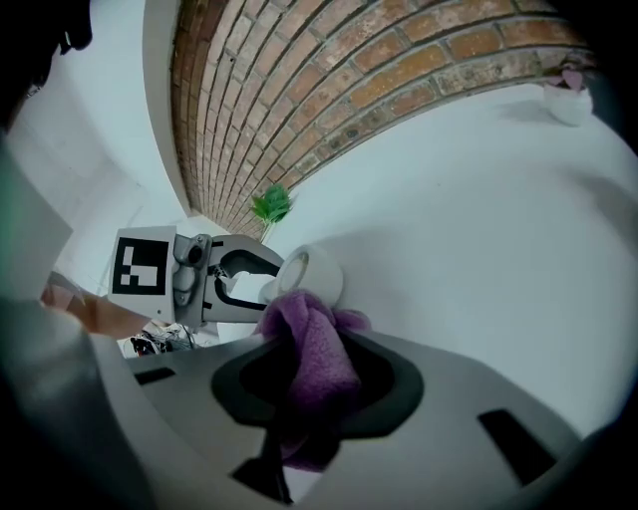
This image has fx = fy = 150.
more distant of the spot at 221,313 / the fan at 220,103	No fan visible.
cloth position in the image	313,349
